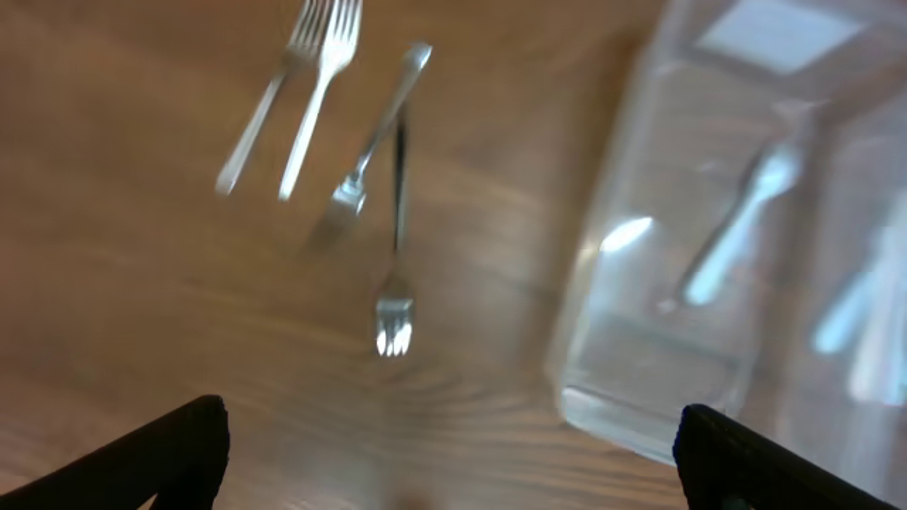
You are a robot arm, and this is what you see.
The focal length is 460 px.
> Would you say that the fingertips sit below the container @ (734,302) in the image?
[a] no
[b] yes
[b]
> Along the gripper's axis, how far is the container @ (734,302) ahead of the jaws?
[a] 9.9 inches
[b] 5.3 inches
[a]
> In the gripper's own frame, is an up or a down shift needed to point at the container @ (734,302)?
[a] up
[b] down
[b]
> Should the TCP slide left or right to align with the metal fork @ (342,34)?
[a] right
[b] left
[b]
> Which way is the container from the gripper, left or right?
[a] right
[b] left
[a]
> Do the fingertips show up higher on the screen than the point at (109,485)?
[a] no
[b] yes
[b]
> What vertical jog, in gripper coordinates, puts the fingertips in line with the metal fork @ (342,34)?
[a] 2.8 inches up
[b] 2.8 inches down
[a]
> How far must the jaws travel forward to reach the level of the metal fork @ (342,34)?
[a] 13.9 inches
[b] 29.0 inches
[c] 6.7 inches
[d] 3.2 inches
[a]
